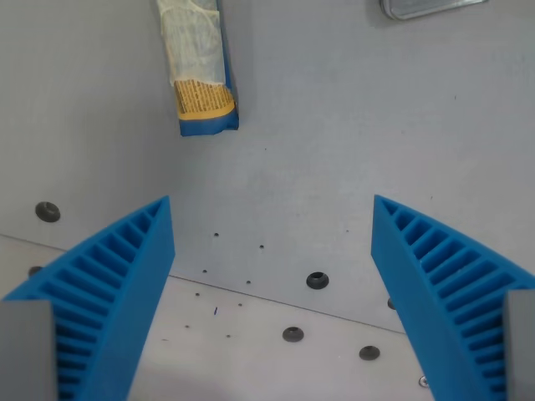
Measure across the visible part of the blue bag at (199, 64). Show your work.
True size: about 3.6 cm
Opposite edges: (168, 70), (229, 59)
Size in the image = sqrt((229 - 168)^2 + (70 - 59)^2) = 62 px
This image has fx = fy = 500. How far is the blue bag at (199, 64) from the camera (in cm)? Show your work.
Distance = focal length * true size / size in the image = 500 * 3.6 / 62 = 29.0 cm
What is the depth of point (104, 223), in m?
0.378
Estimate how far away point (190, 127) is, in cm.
31.7
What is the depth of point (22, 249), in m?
0.390
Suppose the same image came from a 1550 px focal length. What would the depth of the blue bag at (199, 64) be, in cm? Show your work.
Distance = focal length * true size / size in the image = 1550 * 3.6 / 62 = 90.0 cm
